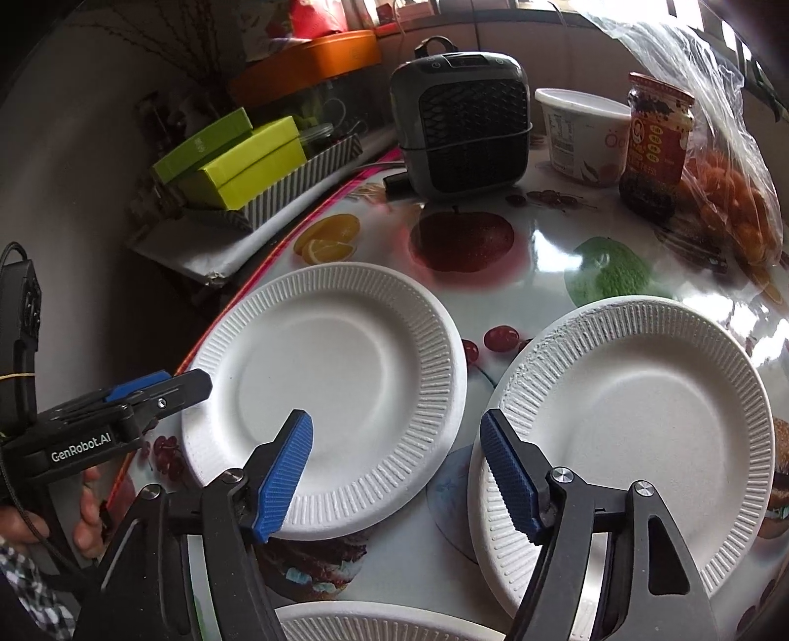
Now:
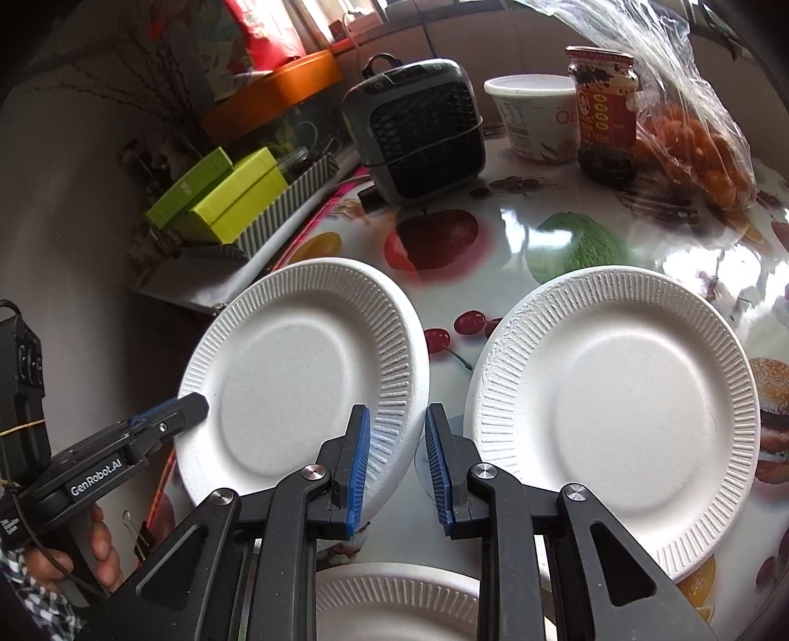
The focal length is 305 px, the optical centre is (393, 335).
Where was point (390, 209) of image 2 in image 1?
[418, 200]
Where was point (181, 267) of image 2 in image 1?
[180, 229]
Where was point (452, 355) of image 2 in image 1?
[480, 372]
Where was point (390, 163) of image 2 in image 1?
[430, 150]
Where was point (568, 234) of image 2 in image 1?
[607, 261]
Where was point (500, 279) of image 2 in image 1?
[536, 296]
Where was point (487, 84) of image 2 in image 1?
[539, 92]
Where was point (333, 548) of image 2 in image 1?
[319, 574]
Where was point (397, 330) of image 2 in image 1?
[432, 337]
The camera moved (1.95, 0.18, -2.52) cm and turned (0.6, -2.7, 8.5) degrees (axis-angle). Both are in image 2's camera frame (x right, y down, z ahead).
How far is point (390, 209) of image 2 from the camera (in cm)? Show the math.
In image 1: (418, 200)
Lens distortion: too large to triangulate
Depth by eye ~ 29.3 cm
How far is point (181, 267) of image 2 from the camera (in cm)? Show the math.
In image 1: (180, 229)
Lens distortion: too large to triangulate
Depth by eye ~ 53.5 cm
